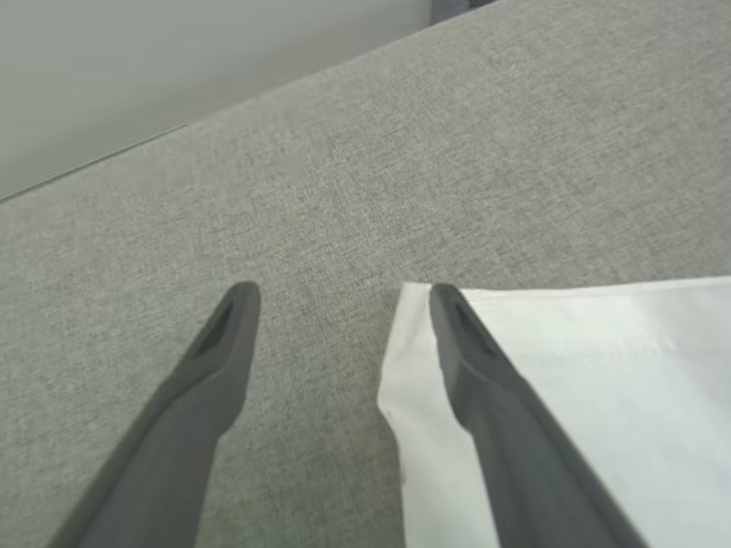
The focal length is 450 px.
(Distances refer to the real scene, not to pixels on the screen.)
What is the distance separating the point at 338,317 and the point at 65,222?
0.395ft

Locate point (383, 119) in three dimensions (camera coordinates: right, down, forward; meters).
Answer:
(0.007, -0.059, 0.168)

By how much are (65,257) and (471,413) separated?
159mm

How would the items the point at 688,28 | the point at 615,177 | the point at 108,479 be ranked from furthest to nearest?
the point at 688,28, the point at 615,177, the point at 108,479

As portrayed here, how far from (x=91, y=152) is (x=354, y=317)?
48.8 centimetres

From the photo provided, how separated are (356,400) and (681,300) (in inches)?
3.83

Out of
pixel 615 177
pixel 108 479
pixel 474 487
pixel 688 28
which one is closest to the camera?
pixel 108 479

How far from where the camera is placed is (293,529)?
4.69 inches

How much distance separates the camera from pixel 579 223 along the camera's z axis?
13.9 centimetres

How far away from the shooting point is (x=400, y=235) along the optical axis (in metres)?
0.15

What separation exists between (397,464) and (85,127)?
501 mm

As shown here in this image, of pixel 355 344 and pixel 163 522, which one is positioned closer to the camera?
pixel 163 522

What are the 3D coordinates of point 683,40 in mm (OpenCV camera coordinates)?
(120, -88, 163)

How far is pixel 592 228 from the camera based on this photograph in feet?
0.45

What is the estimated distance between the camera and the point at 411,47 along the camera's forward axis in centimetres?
18.3

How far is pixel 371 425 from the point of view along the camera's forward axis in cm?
12.6

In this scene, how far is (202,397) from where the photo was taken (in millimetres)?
77

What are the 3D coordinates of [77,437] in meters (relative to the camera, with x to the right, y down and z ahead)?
(-0.090, 0.051, 0.135)

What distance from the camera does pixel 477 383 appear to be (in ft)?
0.26

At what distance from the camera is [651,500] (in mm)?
111

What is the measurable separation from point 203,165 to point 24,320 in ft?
0.28

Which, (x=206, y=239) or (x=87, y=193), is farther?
(x=87, y=193)

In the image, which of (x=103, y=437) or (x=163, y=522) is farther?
(x=103, y=437)
